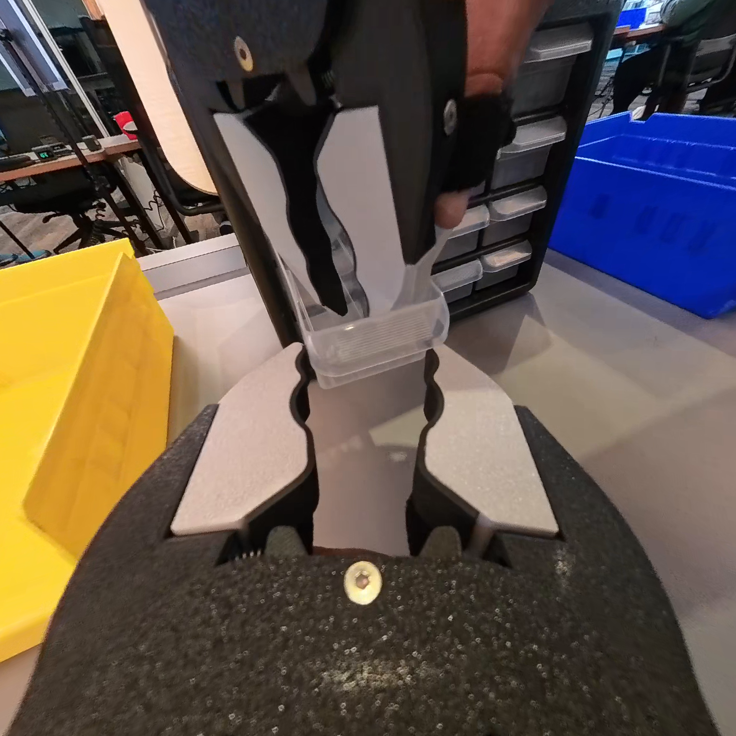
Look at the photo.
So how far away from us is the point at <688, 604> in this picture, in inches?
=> About 5.8 in.
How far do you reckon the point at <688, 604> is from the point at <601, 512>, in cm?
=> It's about 16.0 cm.
